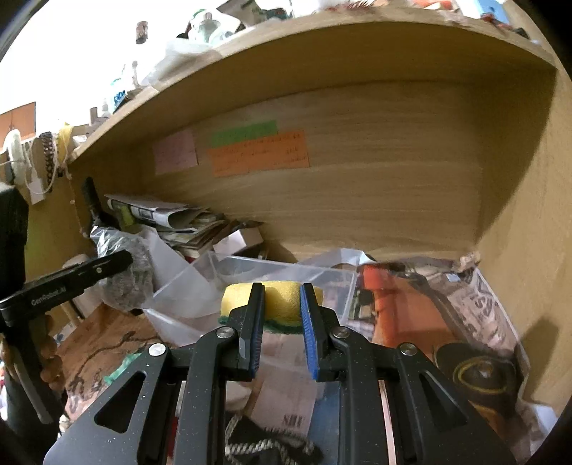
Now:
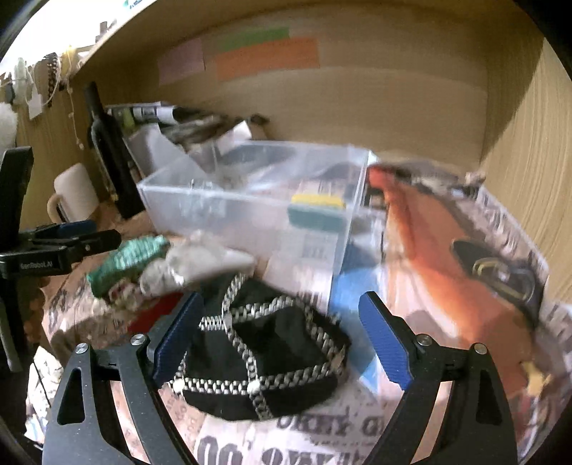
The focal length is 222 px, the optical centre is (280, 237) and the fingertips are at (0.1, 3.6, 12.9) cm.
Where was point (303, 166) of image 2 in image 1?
[297, 274]
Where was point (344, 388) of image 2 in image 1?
out of view
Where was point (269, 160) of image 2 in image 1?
[264, 271]
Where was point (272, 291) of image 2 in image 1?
[259, 431]
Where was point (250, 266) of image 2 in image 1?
[244, 397]
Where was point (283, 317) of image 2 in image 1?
[265, 455]
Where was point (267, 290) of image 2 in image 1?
[255, 431]
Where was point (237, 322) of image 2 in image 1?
[233, 453]
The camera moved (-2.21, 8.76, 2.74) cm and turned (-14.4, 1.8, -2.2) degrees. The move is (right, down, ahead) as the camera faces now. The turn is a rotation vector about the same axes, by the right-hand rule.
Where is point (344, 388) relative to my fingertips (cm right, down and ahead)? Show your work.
Match in image 1: out of view, so can't triangulate
Estimated depth: about 11.2 cm
Right of the camera: about 4.1 cm
Down from the camera: about 9.6 cm
Offset = (right, down, depth) - fingertips = (4.1, 9.6, 11.2) - (0.1, 3.6, 12.9) = (4.0, 6.0, -1.7) cm
Would closing now pinch that exact spot? no
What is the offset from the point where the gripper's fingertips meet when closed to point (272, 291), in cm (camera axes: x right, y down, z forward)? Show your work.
Match in image 1: (259, 431)
Lens distortion: too large to triangulate
Estimated depth: about 13.4 cm
Right of the camera = (x - centre x) * depth / focal length = (272 - 280) * 13.4 / 222 = -0.5 cm
Down from the camera = (y - centre y) * depth / focal length = (291 - 237) * 13.4 / 222 = 3.3 cm
Offset = (right, down, depth) - fingertips = (-0.5, 3.3, 13.4) - (0.1, 3.6, 12.9) = (-0.6, -0.3, 0.5) cm
Would closing now pinch that exact spot? maybe
